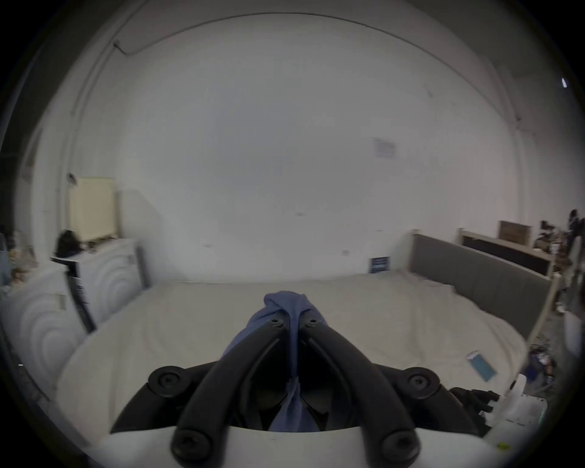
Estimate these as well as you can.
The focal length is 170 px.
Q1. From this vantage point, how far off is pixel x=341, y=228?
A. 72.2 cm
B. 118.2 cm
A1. B

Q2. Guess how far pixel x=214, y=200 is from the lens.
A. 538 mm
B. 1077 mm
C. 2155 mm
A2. B

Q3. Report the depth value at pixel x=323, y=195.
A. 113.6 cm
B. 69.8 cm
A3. A

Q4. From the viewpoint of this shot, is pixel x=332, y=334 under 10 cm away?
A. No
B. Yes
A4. B

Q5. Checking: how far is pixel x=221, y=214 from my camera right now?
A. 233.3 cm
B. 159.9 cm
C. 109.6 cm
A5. C

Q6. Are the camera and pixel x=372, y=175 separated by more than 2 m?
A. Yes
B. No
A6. B

